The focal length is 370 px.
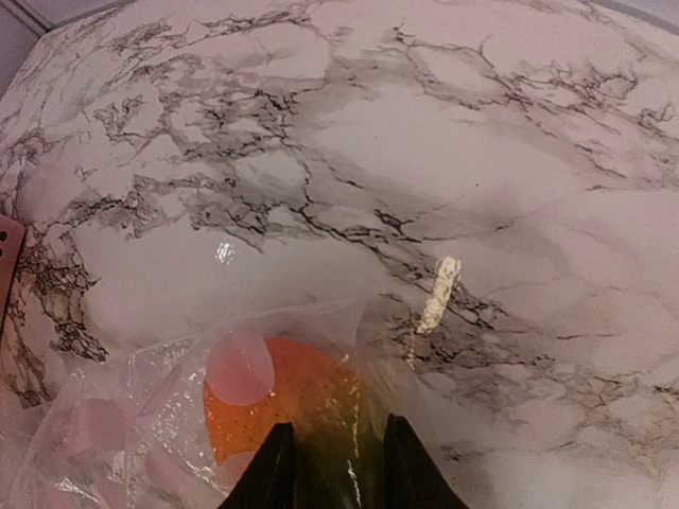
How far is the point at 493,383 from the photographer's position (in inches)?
5.06

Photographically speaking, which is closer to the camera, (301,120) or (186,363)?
(186,363)

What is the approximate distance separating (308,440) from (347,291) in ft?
0.25

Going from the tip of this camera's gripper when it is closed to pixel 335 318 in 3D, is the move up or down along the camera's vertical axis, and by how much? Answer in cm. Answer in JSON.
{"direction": "up", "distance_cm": 2.3}

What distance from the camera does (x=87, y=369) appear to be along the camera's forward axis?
186mm

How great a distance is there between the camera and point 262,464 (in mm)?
69

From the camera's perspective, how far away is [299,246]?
167mm

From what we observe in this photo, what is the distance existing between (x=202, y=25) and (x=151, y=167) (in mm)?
135

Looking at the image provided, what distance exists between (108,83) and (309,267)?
10.74 inches

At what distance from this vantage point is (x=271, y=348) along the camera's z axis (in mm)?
106

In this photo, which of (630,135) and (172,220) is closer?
(630,135)

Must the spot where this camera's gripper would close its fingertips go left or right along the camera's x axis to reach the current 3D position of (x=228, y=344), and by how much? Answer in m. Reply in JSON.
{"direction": "left", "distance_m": 0.035}

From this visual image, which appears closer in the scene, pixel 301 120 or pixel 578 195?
pixel 578 195

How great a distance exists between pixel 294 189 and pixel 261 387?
4.08 inches

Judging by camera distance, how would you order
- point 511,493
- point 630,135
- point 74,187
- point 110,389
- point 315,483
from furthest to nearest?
point 74,187, point 110,389, point 630,135, point 511,493, point 315,483

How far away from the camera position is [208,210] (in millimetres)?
188

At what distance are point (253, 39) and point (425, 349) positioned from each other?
0.734 ft

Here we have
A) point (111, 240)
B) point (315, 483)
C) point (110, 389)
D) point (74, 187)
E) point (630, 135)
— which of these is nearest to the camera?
point (315, 483)

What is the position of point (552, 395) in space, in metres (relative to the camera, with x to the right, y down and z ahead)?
(0.088, 0.057, 0.120)

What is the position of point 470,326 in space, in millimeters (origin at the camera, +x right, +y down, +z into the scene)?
(56, 30, 137)

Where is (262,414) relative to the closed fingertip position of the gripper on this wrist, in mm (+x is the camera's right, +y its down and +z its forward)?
(-22, -5, 3)

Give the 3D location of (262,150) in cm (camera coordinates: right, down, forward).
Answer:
(-3.7, -5.5, 18.9)

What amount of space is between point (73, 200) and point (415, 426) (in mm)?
276

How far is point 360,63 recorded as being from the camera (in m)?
0.19

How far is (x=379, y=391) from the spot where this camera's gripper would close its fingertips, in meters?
0.05

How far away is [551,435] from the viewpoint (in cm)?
11.5

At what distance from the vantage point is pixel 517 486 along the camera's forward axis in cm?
11.3
